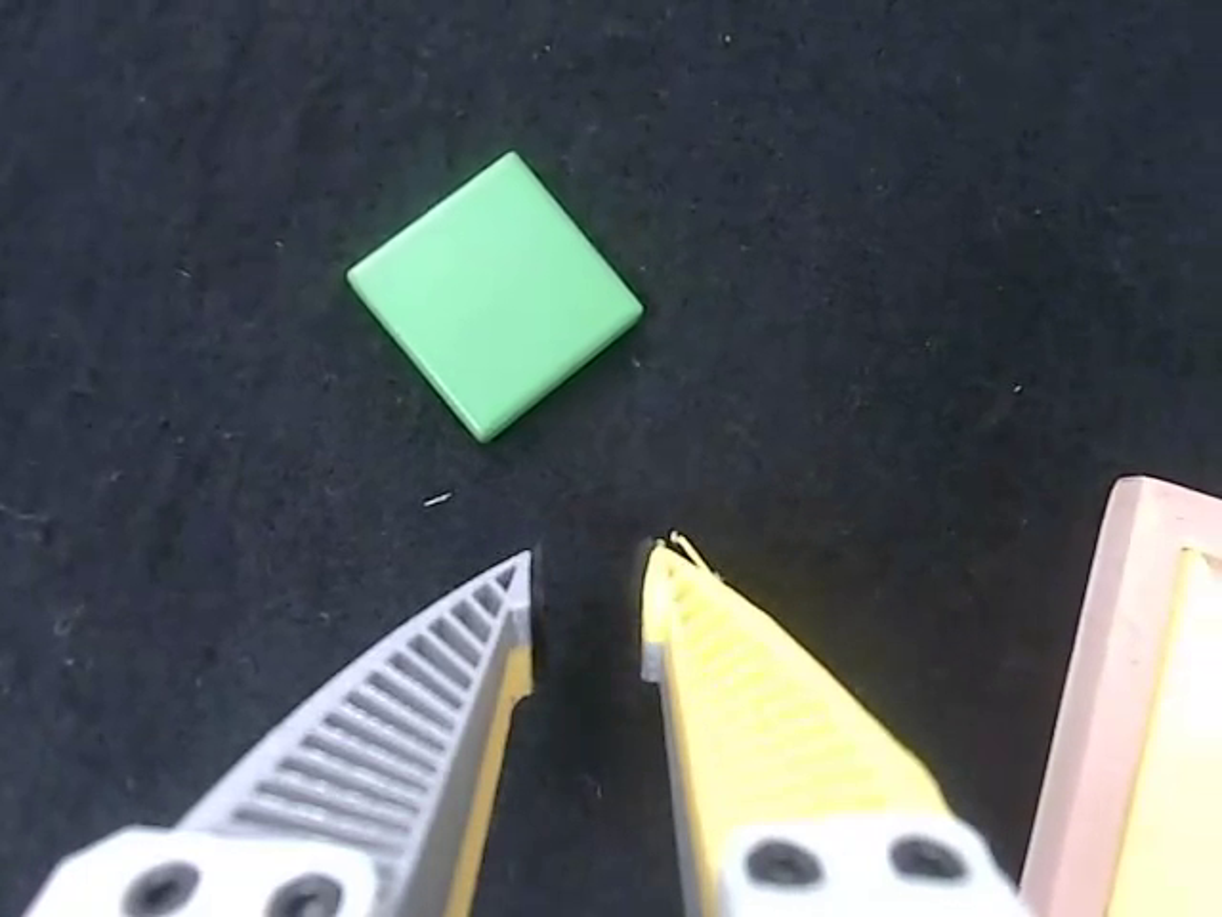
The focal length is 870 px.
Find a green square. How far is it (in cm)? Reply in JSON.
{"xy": [499, 291], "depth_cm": 14.2}
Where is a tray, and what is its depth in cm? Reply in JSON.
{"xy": [1146, 709], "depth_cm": 14.9}
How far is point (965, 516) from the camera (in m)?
0.15
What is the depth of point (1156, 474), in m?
0.16
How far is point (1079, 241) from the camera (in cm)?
15.9
